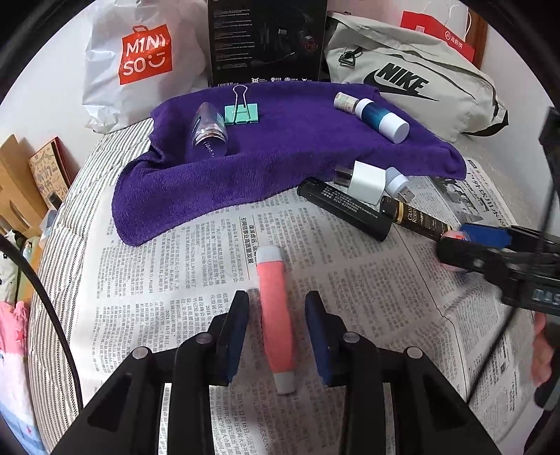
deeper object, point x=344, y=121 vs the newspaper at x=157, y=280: point x=344, y=121
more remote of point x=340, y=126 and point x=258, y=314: point x=340, y=126
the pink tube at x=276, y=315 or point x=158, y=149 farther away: point x=158, y=149
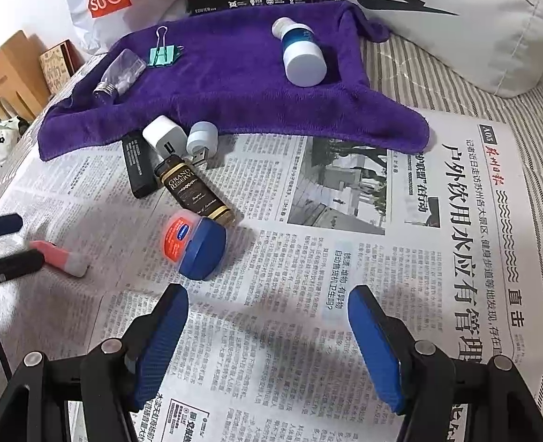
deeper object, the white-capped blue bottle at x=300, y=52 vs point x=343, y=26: point x=343, y=26
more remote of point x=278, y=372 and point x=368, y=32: point x=368, y=32
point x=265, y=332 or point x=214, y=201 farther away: point x=214, y=201
